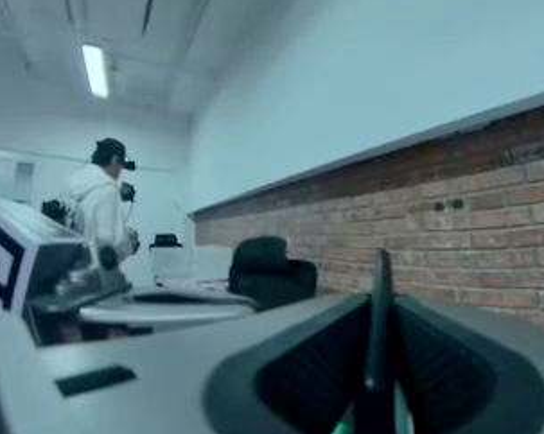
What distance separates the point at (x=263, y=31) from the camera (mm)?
About 1944 millimetres from the camera.
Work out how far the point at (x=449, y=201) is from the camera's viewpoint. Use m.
Roughly 0.705 metres.
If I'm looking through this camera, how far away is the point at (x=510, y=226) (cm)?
The depth is 52.9 centimetres.
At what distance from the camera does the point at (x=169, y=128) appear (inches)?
About 179.5 inches from the camera.
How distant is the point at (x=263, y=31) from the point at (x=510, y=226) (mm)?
~2220 millimetres
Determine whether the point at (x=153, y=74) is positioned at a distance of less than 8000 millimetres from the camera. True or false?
True
